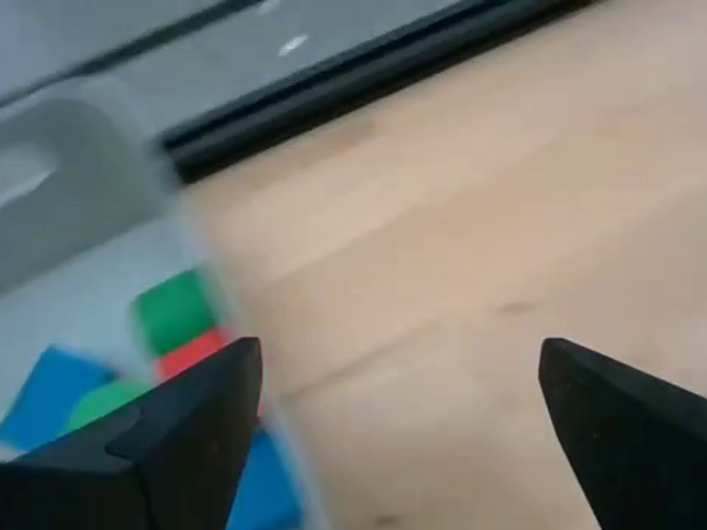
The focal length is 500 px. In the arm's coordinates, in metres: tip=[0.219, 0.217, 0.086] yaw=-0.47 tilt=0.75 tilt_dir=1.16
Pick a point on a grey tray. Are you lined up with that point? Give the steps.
Grey tray: pixel (43, 230)
Where the gripper would land if lowered vertically: (392, 421)
Offset right in the image ≈ -0.147 m
Offset up in the image ≈ 0.076 m
Image right, in the arm's axes = (cos(yaw), sin(yaw)) = (cos(-0.47), sin(-0.47)) = (0.892, -0.453)
Image up, in the arm's axes = (-sin(yaw), cos(yaw)) = (0.453, 0.892)
Move = offset right × image right + offset up × image up = -0.147 × (0.892, -0.453) + 0.076 × (0.453, 0.892) = (-0.097, 0.134) m
New position = tip + move = (0.219, 0.217) + (-0.097, 0.134) = (0.122, 0.351) m
Length of the move = √((-0.097)² + 0.134²) = 0.165 m
Lined up (within 0.02 m)? 0.165 ≥ 0.02, so no
